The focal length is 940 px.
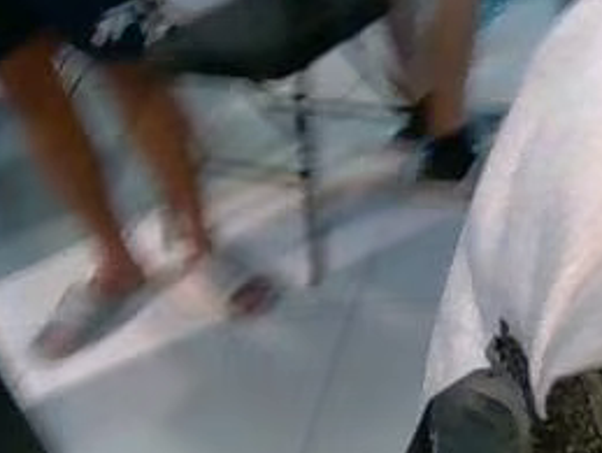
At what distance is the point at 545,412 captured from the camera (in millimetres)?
77

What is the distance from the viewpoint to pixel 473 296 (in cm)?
10.0

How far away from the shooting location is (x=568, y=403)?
7.7 centimetres

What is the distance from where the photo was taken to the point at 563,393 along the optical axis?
0.256ft

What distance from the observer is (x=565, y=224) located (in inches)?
3.59

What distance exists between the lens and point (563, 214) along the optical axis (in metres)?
0.092
